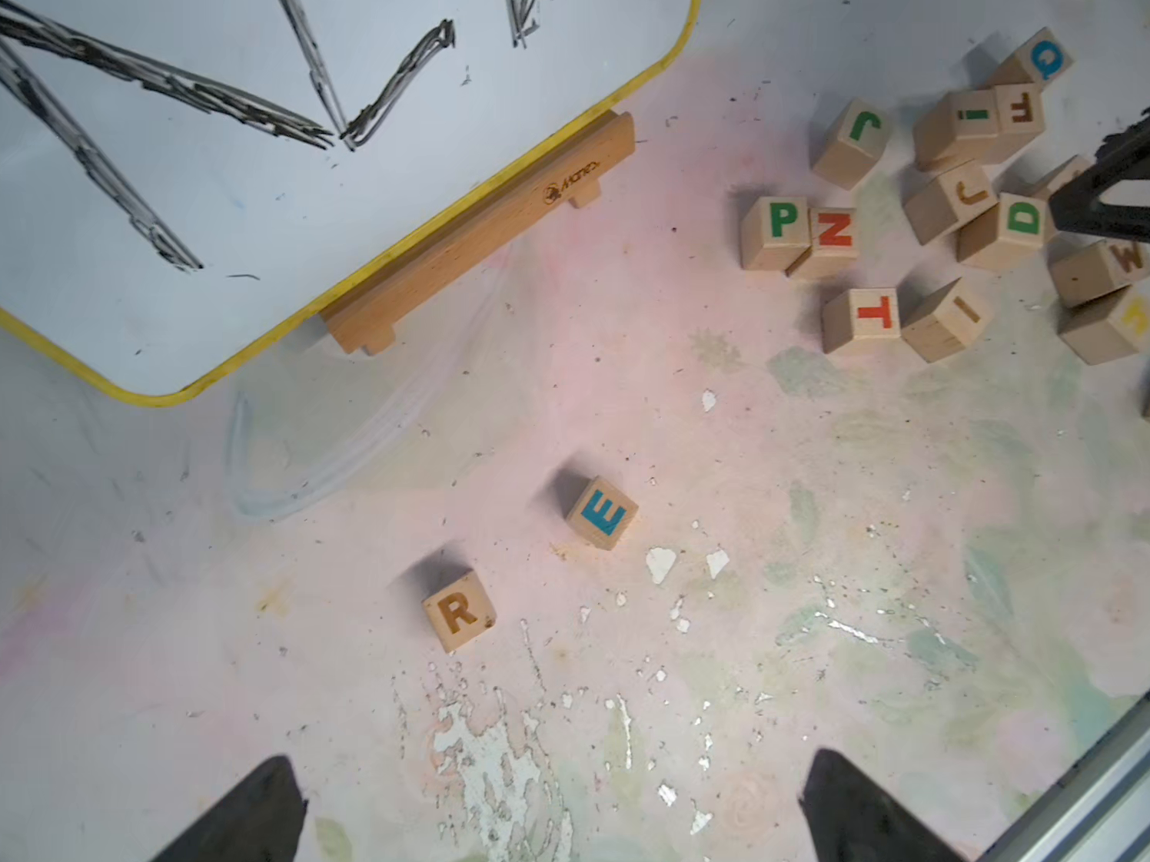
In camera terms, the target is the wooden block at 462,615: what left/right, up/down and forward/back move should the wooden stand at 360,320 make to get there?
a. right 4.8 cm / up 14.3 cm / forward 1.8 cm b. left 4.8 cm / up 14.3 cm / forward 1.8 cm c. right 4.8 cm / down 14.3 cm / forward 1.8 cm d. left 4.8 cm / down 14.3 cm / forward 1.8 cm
c
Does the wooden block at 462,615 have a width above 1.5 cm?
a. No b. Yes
b
